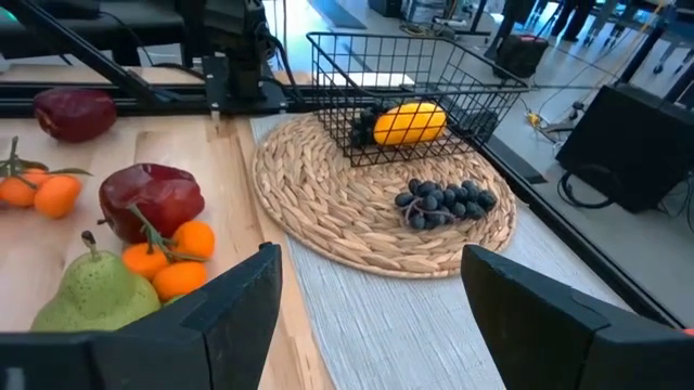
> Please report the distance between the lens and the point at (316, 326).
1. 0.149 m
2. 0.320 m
2. 0.320 m
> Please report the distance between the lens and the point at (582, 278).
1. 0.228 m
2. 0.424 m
2. 0.424 m
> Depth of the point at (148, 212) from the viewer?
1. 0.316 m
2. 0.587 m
1. 0.316 m
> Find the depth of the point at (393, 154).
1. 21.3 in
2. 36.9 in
1. 21.3 in
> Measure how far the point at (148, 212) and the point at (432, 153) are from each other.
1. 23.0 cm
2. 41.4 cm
2. 41.4 cm
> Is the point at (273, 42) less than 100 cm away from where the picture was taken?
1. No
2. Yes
2. Yes
